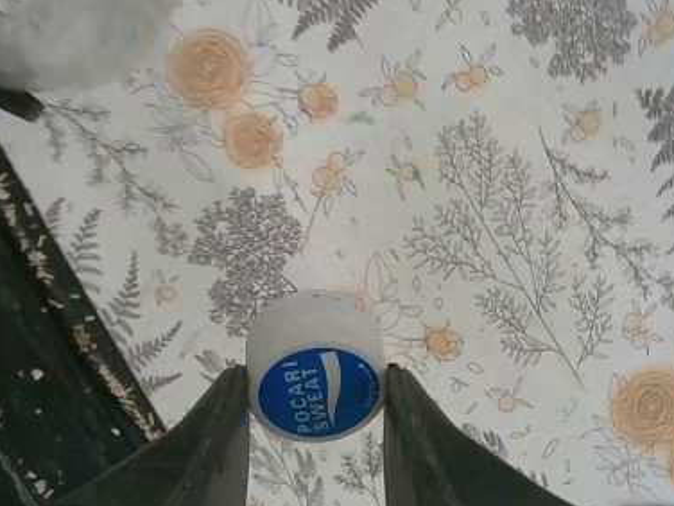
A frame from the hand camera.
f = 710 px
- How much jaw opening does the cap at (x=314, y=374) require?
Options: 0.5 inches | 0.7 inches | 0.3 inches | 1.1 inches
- 1.1 inches
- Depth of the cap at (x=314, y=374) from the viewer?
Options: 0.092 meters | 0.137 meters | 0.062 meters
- 0.137 meters
